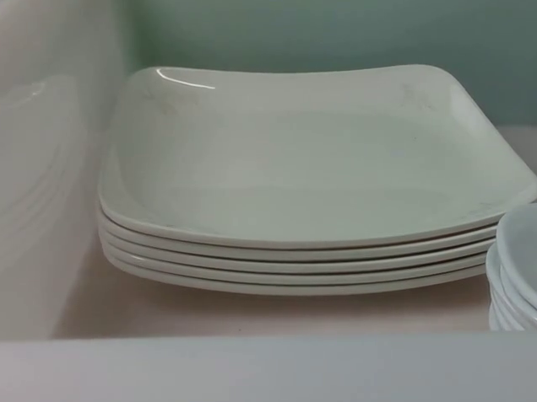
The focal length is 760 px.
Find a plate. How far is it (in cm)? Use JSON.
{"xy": [356, 158], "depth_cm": 46.7}
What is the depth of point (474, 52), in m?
0.560
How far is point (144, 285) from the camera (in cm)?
38.8
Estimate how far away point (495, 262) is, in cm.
31.0
